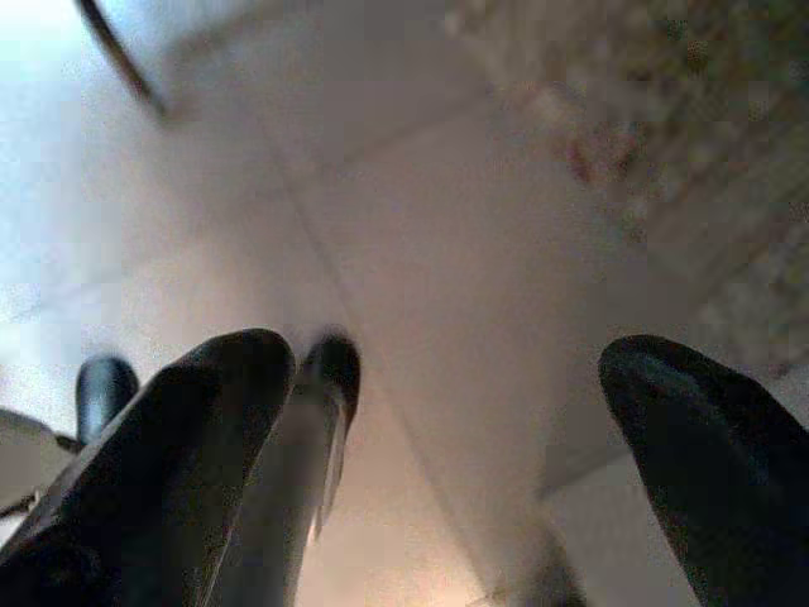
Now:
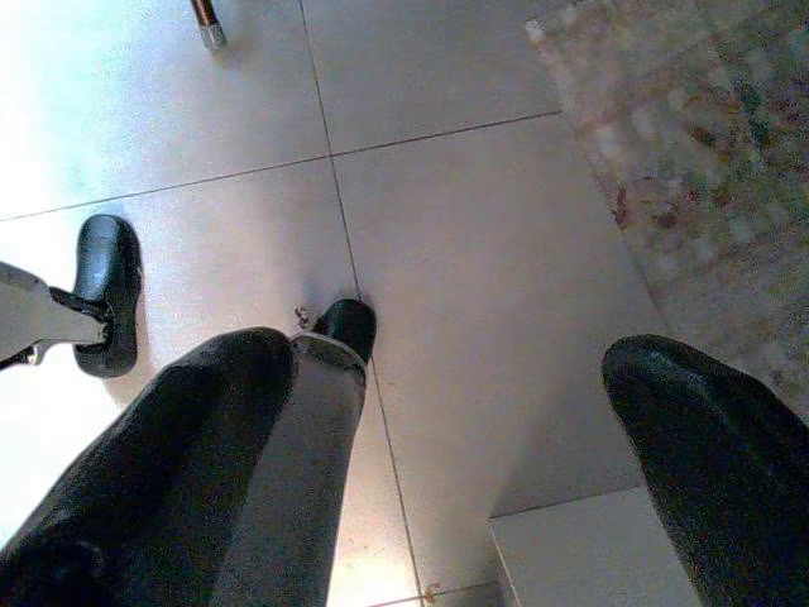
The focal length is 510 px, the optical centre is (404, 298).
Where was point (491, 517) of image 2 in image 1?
[538, 499]
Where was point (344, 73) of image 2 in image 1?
[282, 108]
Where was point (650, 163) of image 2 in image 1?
[595, 115]
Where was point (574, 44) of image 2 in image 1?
[492, 25]
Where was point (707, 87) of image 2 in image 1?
[627, 30]
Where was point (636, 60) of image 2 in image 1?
[553, 23]
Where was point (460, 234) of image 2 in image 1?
[431, 229]
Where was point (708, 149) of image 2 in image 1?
[646, 87]
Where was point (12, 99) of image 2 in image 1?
out of view
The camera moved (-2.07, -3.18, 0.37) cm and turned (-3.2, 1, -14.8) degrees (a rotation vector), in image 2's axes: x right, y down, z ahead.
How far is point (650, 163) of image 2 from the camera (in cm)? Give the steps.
In image 1: (595, 115)
Lens distortion: small
Corrected for the turn = (595, 115) rotated by (3.2, -1, 14.8) degrees = (633, 139)
Parallax in y = 139 − 163 = -24 px
Pixels from centre = 139 − 298 = -159 px
Depth = (focal length × move down − pixels from centre × move ahead) / parallax = (510 × (-3.18) − (-159) × 0.37) / (-24) = (-1621.8 − (-58.83)) / (-24) = -1562.97 / (-24) = 65.1 cm
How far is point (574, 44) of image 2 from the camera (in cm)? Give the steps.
In image 1: (492, 25)
Lens distortion: small
Corrected for the turn = (492, 25) rotated by (3.2, -1, 14.8) degrees = (558, 20)
Parallax in y = 20 − 44 = -24 px
Pixels from centre = 20 − 298 = -278 px
Depth = (focal length × move down − pixels from centre × move ahead) / parallax = (510 × (-3.18) − (-278) × 0.37) / (-24) = (-1621.8 − (-102.86)) / (-24) = -1518.94 / (-24) = 63.3 cm
